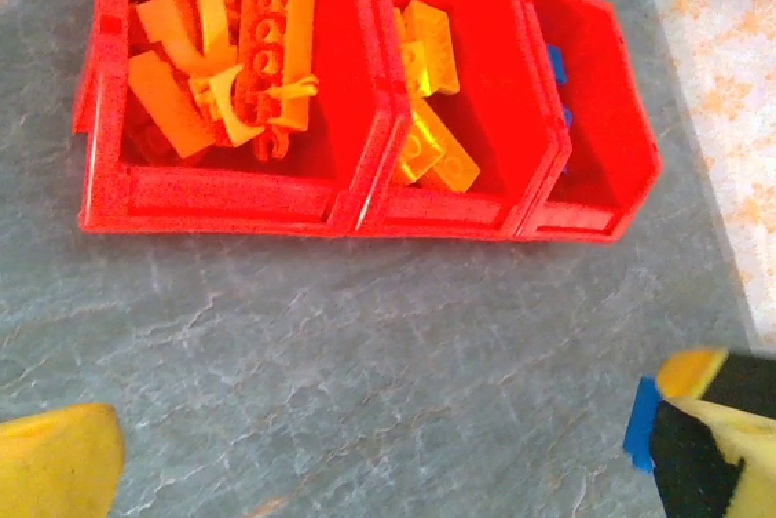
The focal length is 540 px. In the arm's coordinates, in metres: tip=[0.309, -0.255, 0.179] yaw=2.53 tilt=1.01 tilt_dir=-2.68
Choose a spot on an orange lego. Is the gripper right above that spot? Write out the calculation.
Orange lego: at (277, 83)
Going straight down, the gripper lands at: (139, 442)
Error right in the image: about 0.028 m
Error up in the image: about 0.160 m
Image right, in the arm's axes = (cos(yaw), sin(yaw)) = (cos(2.53), sin(2.53)) = (-0.819, 0.574)
Image up, in the arm's axes = (-sin(yaw), cos(yaw)) = (-0.574, -0.819)
Move = error right * image right + error up * image up = 0.028 * (-0.819, 0.574) + 0.160 * (-0.574, -0.819) = (-0.115, -0.115) m
New position = tip + move = (0.309, -0.255) + (-0.115, -0.115) = (0.194, -0.370) m
Length of the move = sqrt((-0.115)^2 + (-0.115)^2) = 0.163 m
Lined up (within 0.02 m)? 0.163 >= 0.02, so no
